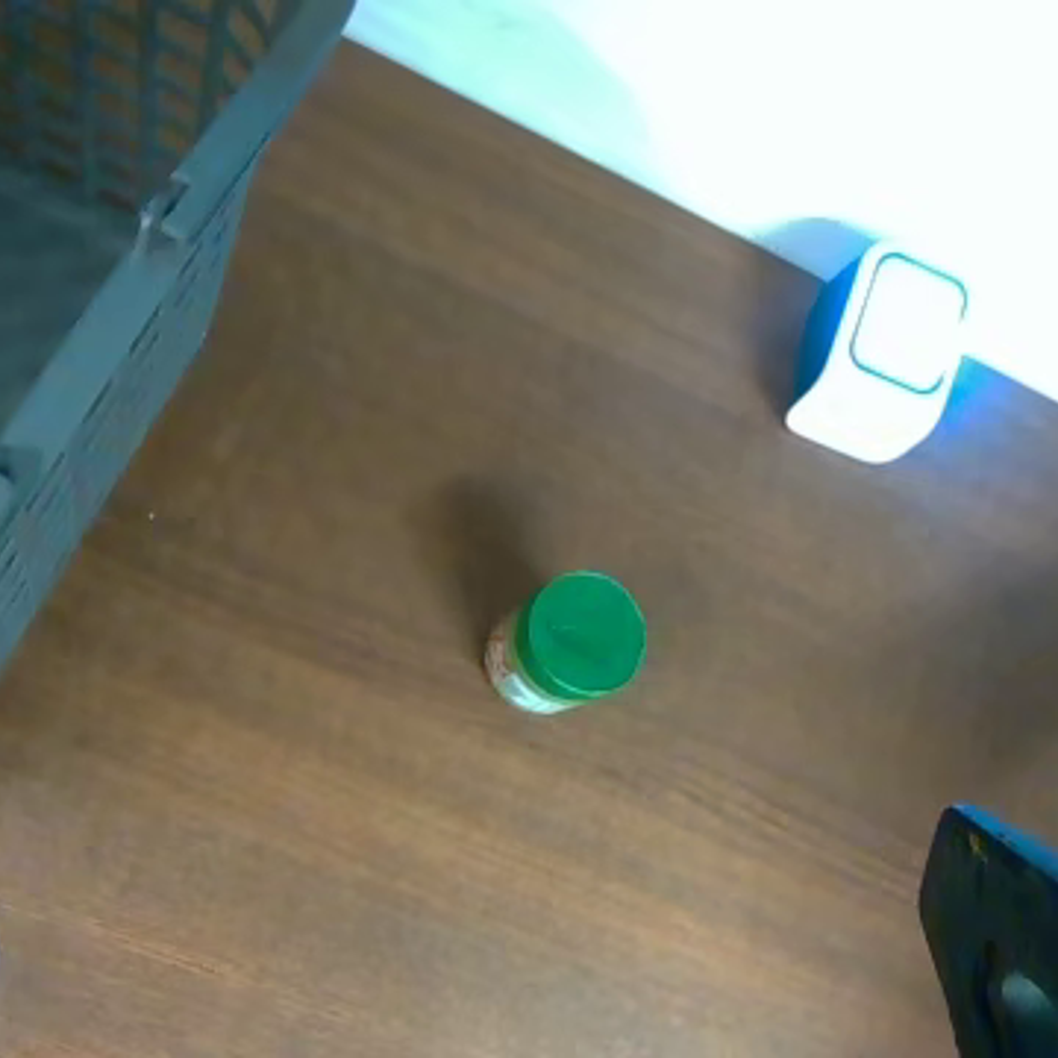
Operator: Set the gripper width for the jar at (565, 648): how wide is it (inches)? Just the number.
Robot: 2.4
Operator: Let me know the depth of the jar at (565, 648). Answer in inches. Just the number.
Robot: 19.3
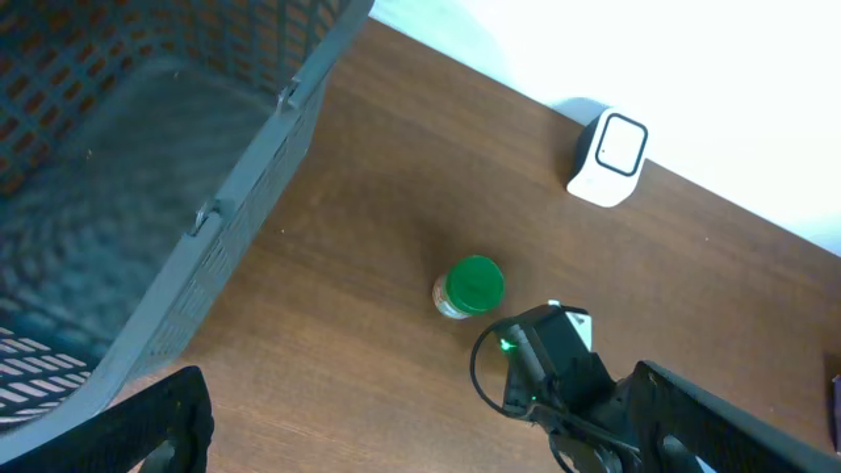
Operator: Set the gripper width for the white barcode scanner at (614, 135): how wide is it (inches)? Just the number.
Robot: 4.0
Operator: Let me know the depth of the white barcode scanner at (614, 135). Answer in inches. Just the number.
Robot: 25.2
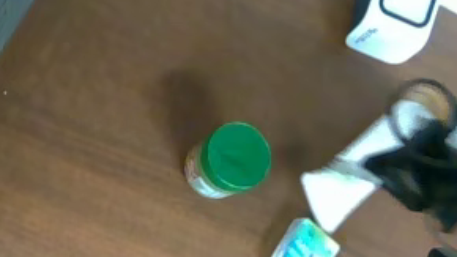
Operator: Let me know the depth of the jar at (227, 163). Answer in inches. Just the number.
Robot: 19.7
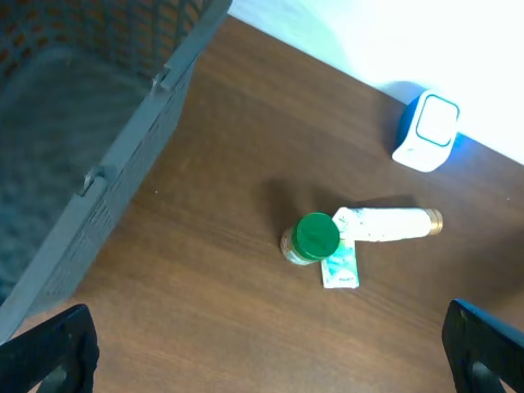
Operator: Let me know the depth of the jar at (310, 239). Answer in inches. Just the number.
Robot: 19.7
